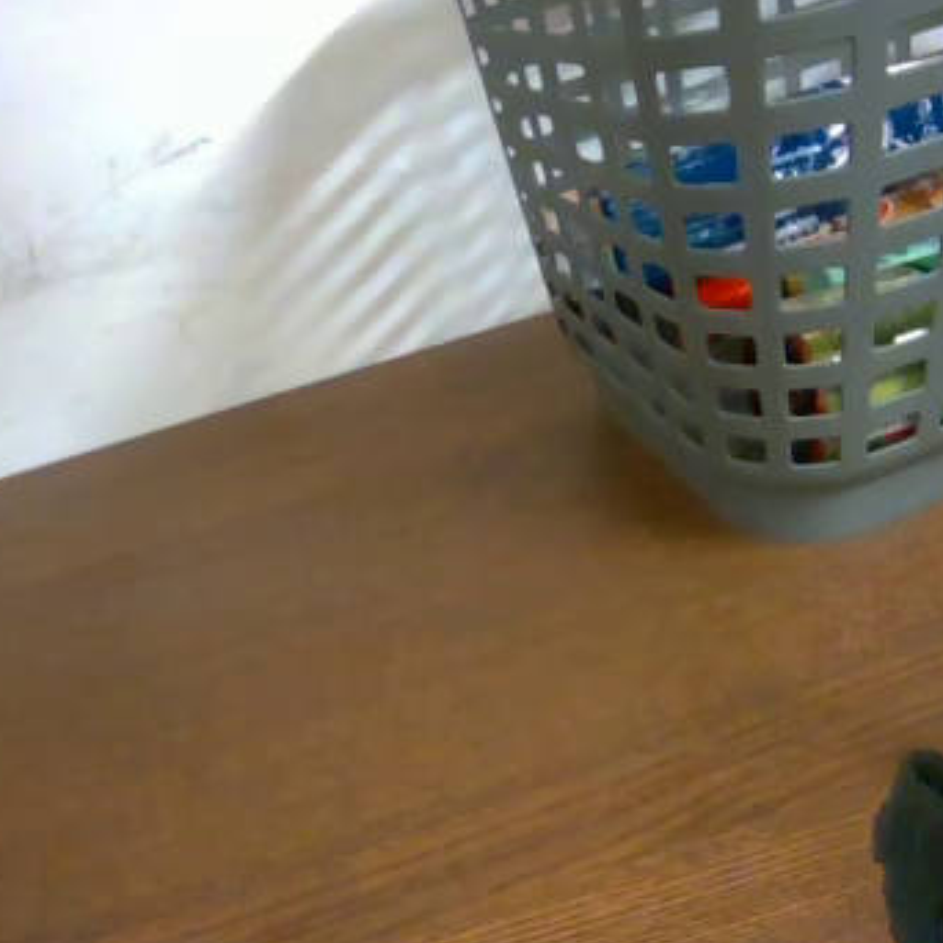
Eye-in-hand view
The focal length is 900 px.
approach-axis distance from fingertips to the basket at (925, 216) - 21 centimeters
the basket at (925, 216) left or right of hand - right
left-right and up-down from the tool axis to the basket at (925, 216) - 15 centimeters to the right, then 3 centimeters up
